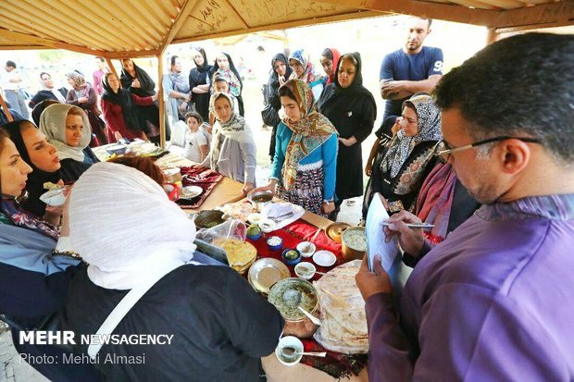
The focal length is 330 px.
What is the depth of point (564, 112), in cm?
64.7
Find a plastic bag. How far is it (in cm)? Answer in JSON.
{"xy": [224, 231], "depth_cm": 164.4}
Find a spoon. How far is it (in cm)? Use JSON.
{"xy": [295, 352], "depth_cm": 114.9}
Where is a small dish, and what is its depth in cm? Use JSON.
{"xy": [267, 274], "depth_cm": 144.9}
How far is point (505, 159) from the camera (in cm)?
70.4
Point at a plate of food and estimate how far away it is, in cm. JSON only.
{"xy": [238, 252], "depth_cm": 152.4}
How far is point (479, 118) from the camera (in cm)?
71.4
